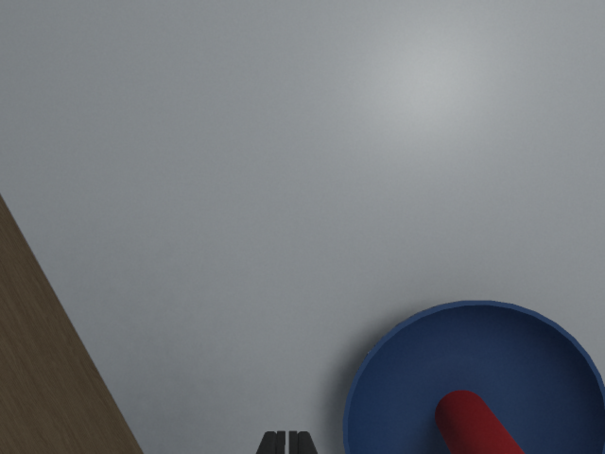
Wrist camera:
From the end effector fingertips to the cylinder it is 18.6 centimetres.
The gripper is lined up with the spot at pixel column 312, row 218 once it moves 1.6 centimetres right and 5.2 centimetres up.
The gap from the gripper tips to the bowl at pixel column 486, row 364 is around 22.6 centimetres.
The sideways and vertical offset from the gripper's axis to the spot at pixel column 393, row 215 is 7.2 centimetres right and 5.4 centimetres up.
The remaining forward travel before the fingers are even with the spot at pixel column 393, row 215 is 18.0 centimetres.
